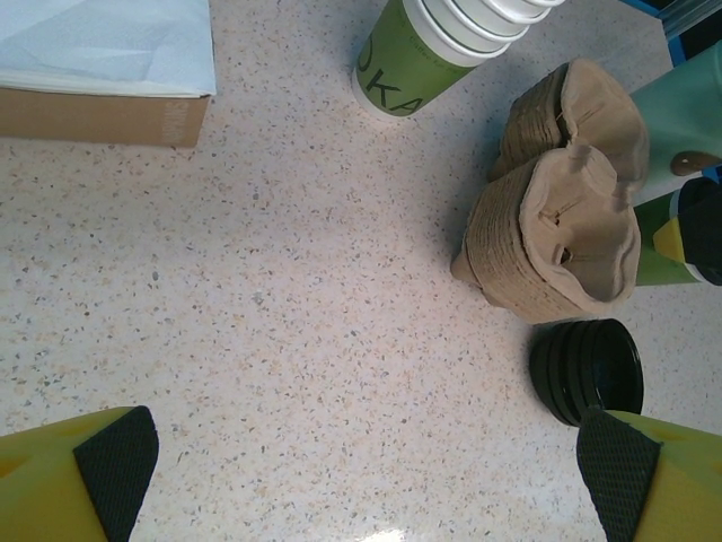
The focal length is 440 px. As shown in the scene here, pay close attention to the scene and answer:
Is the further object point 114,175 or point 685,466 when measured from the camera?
point 114,175

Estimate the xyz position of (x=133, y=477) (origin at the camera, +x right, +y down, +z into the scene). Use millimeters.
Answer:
(-45, 41, 86)

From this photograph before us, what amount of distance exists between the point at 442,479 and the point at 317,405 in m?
0.11

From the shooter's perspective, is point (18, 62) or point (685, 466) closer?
point (685, 466)

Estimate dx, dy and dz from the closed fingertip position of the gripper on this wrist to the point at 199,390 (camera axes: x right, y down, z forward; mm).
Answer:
(-98, 37, 169)

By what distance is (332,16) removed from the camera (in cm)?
37.3

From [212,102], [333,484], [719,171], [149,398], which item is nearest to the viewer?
[149,398]

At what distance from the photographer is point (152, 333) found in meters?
0.26

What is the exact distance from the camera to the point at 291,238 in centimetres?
31.1

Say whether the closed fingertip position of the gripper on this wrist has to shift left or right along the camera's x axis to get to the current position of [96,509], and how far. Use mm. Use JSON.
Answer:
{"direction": "left", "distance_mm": 47}

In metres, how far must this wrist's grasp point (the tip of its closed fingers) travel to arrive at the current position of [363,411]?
0.22

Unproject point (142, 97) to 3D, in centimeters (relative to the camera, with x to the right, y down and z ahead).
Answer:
(-11.5, -9.1, 22.9)

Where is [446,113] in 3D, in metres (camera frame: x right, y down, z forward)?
(0.080, -0.147, 0.410)

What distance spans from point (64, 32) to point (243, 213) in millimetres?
133

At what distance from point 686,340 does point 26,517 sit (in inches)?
24.53

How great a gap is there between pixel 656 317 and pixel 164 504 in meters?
0.52

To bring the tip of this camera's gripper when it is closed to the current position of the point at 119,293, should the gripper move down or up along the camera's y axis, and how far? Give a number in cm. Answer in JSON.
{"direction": "up", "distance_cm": 2.1}

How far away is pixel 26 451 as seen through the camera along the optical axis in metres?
0.07

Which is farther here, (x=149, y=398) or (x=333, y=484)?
(x=333, y=484)

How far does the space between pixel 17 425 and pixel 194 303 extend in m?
0.10

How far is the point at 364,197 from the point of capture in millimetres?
348

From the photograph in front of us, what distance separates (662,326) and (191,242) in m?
0.51

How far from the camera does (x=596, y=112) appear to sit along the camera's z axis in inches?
14.95

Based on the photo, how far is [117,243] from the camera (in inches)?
10.21

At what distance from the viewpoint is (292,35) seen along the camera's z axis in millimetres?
350

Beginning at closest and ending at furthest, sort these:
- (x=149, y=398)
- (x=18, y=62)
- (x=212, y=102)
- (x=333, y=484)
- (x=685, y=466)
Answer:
(x=685, y=466), (x=18, y=62), (x=149, y=398), (x=333, y=484), (x=212, y=102)

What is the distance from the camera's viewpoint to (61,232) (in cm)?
24.7
